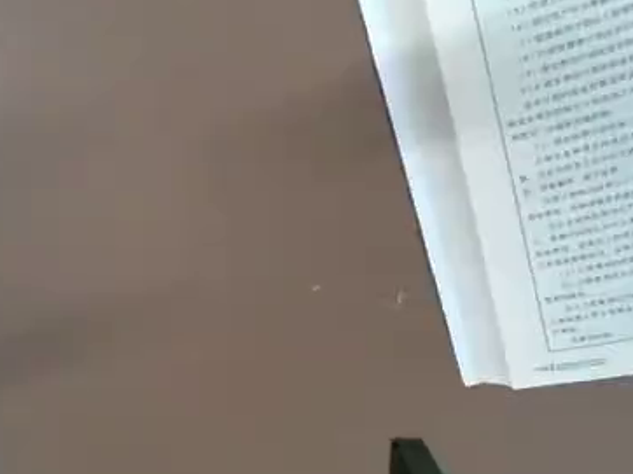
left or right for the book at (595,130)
Right, judging by the image.
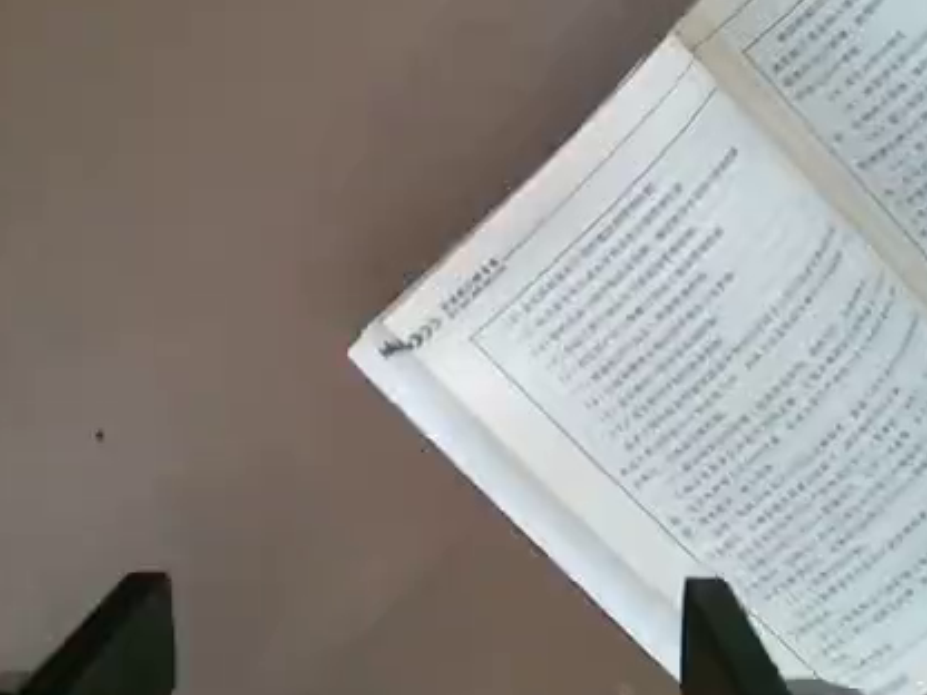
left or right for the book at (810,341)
Right, judging by the image.
